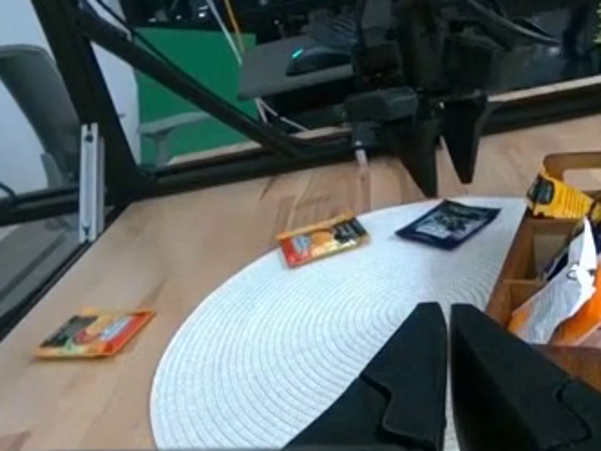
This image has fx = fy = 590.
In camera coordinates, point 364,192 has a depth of 64.1 centimetres.
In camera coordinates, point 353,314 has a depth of 42.3 centimetres.
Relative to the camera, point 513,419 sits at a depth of 6.5 centimetres.
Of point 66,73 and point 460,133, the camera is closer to point 460,133.
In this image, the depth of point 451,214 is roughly 53.0 centimetres.
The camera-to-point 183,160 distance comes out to 87.2 centimetres.
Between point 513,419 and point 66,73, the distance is 76.0 centimetres.
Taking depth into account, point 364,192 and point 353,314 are 24.2 centimetres apart.
